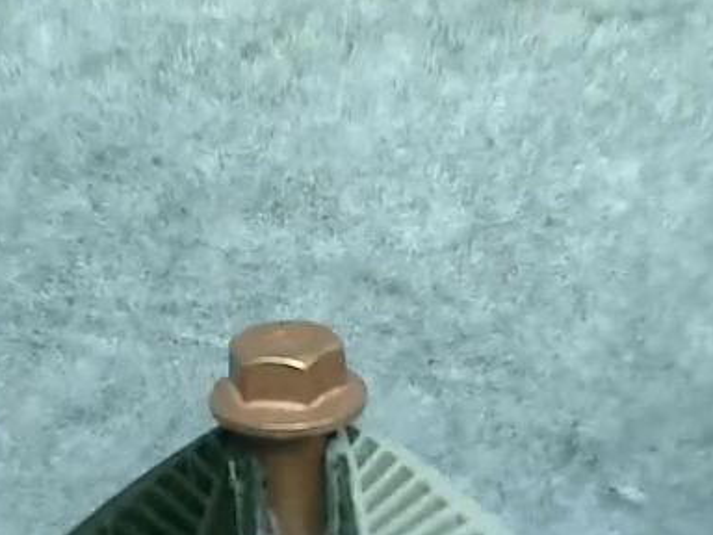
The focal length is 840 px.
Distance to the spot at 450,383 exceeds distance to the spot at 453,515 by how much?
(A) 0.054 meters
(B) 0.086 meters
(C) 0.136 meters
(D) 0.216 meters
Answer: B
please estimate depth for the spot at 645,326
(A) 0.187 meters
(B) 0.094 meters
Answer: A
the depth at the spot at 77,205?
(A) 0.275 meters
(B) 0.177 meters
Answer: B
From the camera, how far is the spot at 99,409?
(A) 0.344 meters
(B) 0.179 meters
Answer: B
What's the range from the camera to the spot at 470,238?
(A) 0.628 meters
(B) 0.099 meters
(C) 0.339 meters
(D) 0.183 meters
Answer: D
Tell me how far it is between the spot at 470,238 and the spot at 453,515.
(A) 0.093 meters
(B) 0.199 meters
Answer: A
